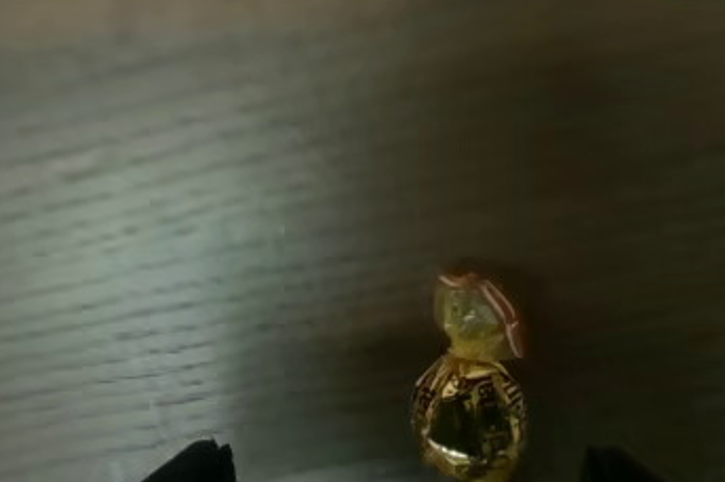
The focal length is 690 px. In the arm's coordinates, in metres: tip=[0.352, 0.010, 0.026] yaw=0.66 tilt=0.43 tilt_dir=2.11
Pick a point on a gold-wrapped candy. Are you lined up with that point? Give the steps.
Gold-wrapped candy: at (468, 409)
Going straight down, the gripper lands at: (409, 384)
Error right in the image ≈ 0.010 m
Error up in the image ≈ -0.003 m
Image right, in the arm's axes = (cos(yaw), sin(yaw)) = (cos(0.66), sin(0.66)) = (0.790, 0.613)
Image up, in the arm's axes = (-sin(yaw), cos(yaw)) = (-0.613, 0.790)
Move = error right × image right + error up × image up = 0.010 × (0.790, 0.613) + (-0.003) × (-0.613, 0.790) = (0.010, 0.004) m
Goal = tip + move = (0.352, 0.010) + (0.010, 0.004) = (0.362, 0.014) m
Length of the move = √(0.010² + 0.004²) = 0.011 m
Lined up (within 0.02 m)? 0.011 < 0.02, so yes
